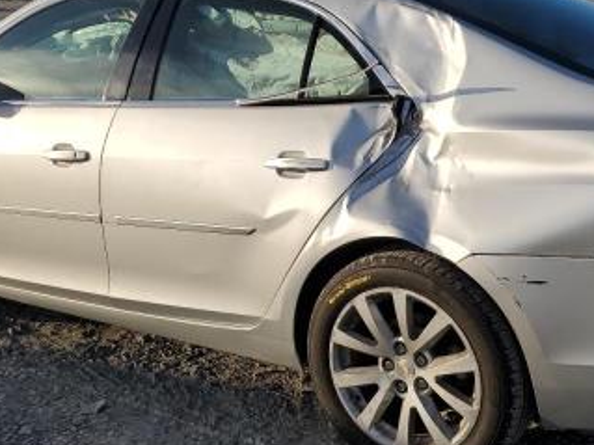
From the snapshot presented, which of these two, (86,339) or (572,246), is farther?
(86,339)

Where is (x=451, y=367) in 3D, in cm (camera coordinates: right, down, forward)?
(46, 44, 308)

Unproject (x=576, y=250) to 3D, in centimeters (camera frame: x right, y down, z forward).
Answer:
(77, 8, 281)

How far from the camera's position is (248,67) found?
11.8 feet

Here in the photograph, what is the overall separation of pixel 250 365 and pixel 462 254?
60.8 inches

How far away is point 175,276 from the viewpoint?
12.2 ft

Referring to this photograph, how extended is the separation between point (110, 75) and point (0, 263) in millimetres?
973

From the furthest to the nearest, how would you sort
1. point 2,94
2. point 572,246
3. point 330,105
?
1. point 2,94
2. point 330,105
3. point 572,246

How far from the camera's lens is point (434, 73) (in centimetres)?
317

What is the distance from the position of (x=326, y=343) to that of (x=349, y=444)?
35cm

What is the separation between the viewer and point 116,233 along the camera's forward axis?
382cm

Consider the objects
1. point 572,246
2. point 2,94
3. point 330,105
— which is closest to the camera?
point 572,246

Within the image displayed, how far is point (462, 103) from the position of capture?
10.0 feet

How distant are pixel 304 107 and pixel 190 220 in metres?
0.57

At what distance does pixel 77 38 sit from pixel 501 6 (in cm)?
170

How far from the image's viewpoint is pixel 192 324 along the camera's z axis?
3730 millimetres

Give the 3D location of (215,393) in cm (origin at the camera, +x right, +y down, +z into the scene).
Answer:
(-31, 66, 400)

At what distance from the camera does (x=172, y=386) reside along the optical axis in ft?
13.4

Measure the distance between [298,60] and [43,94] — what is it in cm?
122

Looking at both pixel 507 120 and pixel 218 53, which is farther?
pixel 218 53

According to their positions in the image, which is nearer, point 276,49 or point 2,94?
point 276,49

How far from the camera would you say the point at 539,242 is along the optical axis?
2.86m

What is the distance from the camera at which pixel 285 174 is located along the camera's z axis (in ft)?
10.9
